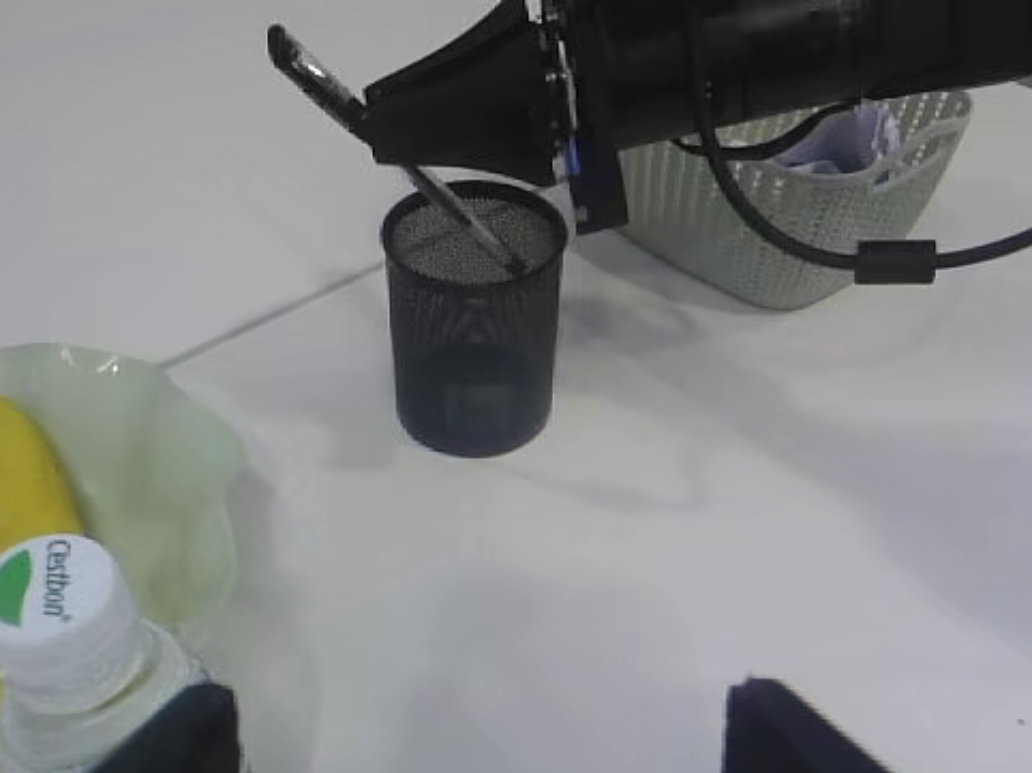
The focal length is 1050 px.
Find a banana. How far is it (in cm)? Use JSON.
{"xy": [16, 476], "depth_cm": 44.6}
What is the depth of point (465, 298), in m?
0.450
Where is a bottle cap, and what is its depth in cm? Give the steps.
Location: (54, 604)
Edge pixels: (21, 544), (100, 703)
Apparent span = √((100 - 21)² + (703 - 544)²) = 178 px
Real span ≈ 4.1 cm
Distance = focal length × real span / apparent span = 1050 × 4.1 / 178 = 24.2 cm
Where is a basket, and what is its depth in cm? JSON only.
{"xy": [686, 223], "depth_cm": 59.6}
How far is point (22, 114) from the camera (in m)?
0.760
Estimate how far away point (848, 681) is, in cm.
42.5
